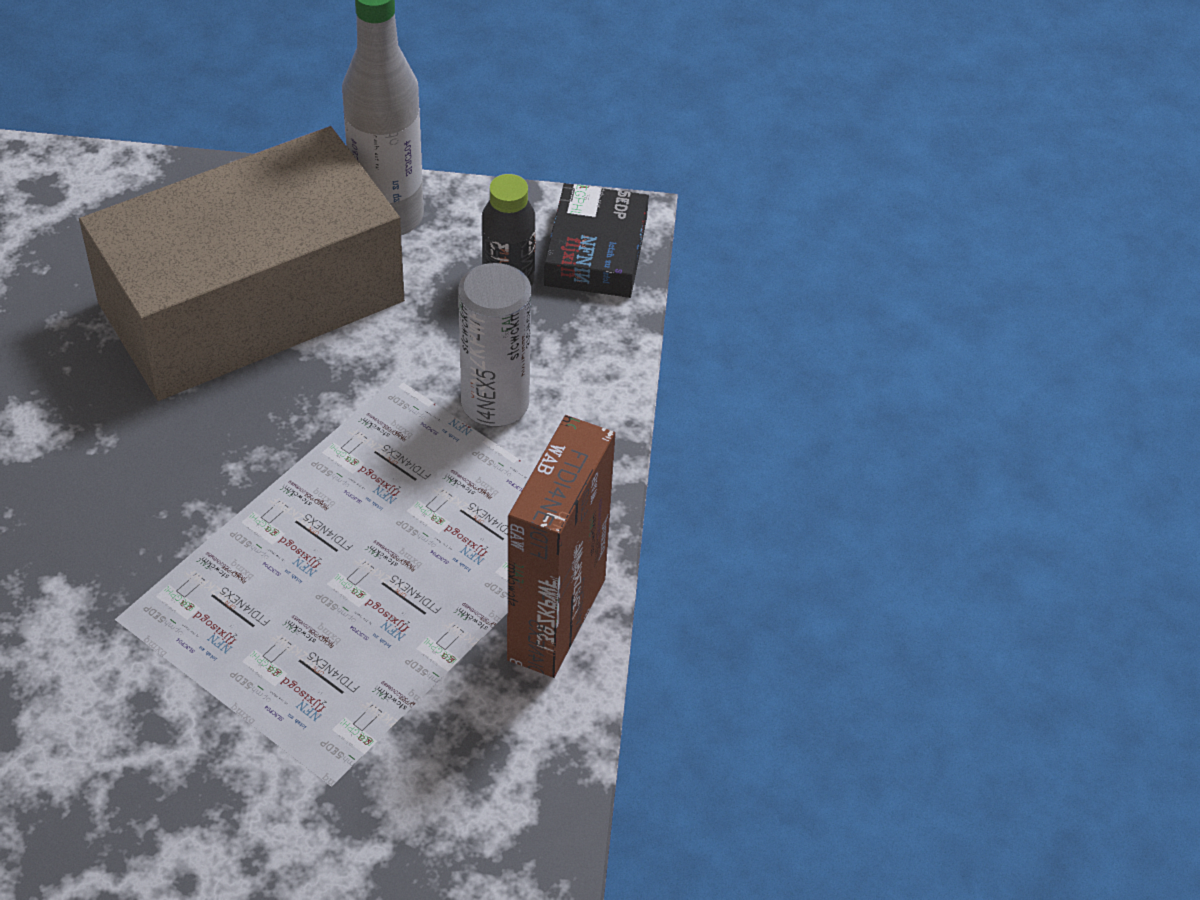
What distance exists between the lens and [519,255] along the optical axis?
162.3 cm

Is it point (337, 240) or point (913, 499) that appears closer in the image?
point (337, 240)

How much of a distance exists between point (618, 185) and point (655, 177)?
2.27 inches

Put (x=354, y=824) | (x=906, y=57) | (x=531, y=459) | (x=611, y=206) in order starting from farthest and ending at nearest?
(x=906, y=57), (x=611, y=206), (x=531, y=459), (x=354, y=824)

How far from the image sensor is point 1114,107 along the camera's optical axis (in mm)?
3127

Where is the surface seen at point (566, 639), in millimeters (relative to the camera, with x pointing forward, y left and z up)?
(1425, 23, -133)

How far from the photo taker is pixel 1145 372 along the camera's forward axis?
279.0 centimetres

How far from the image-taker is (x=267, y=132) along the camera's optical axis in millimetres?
3021

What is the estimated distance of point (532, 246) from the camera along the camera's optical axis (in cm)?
163.0

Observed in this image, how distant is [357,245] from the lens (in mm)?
1571

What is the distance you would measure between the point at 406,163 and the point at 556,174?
1.365m

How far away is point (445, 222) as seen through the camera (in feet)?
5.602

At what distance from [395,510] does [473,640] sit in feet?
0.426

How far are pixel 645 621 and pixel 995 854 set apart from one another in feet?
1.645

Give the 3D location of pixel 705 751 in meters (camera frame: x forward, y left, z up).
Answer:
(2.393, -0.124, -0.354)

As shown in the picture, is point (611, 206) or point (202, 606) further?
point (611, 206)

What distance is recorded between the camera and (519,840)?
1352 mm

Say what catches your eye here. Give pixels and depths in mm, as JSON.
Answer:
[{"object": "bottle", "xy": [384, 112], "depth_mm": 1586}]
